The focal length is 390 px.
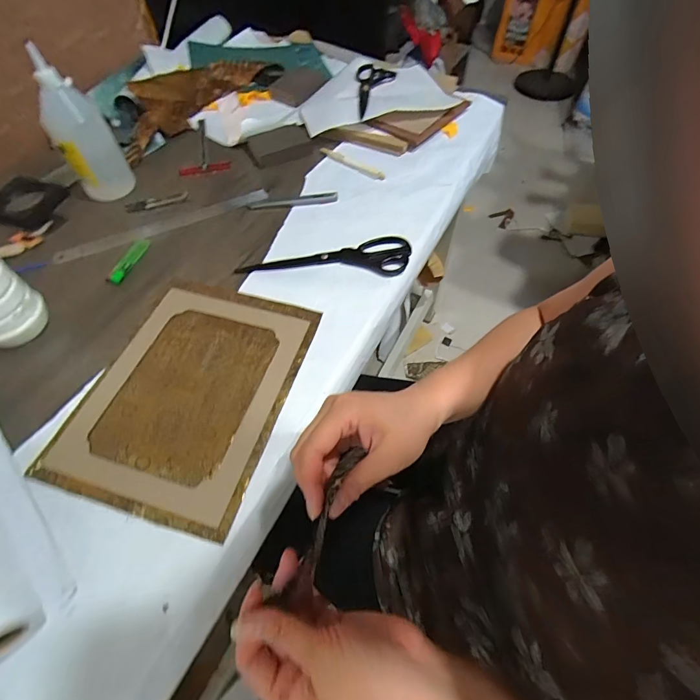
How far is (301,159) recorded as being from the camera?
67.5cm

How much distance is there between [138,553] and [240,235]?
0.431 metres

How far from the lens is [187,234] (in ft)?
1.916

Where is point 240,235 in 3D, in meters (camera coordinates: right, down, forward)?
(-0.166, -0.173, 0.587)

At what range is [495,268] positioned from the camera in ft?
5.079

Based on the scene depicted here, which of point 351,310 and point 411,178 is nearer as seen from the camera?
point 351,310

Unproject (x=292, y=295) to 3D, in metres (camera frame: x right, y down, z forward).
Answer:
(-0.077, -0.073, 0.519)

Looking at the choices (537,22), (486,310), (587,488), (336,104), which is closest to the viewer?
(587,488)

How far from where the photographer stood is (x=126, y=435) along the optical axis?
16.28 inches

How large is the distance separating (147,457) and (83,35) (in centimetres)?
84.8

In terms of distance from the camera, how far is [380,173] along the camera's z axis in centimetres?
65.4

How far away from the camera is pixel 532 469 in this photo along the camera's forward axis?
0.892ft

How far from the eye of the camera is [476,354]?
397mm

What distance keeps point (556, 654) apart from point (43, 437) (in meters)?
0.483

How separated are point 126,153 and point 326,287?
0.492 m

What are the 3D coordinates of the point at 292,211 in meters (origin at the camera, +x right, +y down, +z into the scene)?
(-0.089, -0.217, 0.604)

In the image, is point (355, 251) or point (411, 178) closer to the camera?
point (355, 251)

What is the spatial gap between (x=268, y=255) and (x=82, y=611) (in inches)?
17.00

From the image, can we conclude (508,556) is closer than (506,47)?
Yes

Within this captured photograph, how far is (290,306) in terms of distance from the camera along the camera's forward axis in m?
0.507

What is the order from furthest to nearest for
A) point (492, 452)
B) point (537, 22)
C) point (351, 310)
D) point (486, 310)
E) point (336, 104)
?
1. point (537, 22)
2. point (486, 310)
3. point (336, 104)
4. point (351, 310)
5. point (492, 452)

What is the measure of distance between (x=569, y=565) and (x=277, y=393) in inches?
12.36

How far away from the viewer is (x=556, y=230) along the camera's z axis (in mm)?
1592
